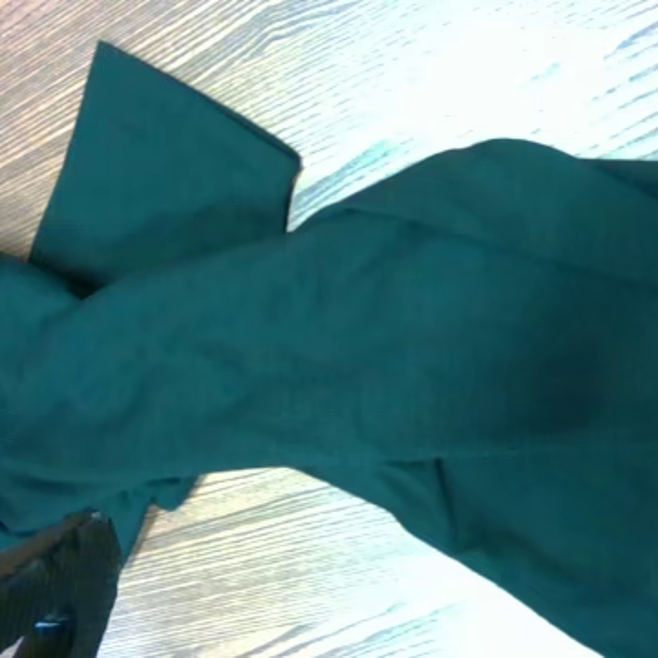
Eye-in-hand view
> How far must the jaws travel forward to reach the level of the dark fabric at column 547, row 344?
About 240 millimeters
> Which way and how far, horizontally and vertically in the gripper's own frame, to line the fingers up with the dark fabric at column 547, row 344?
Right by 88 millimeters, down by 82 millimeters
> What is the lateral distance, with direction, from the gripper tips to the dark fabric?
Right by 88 millimeters
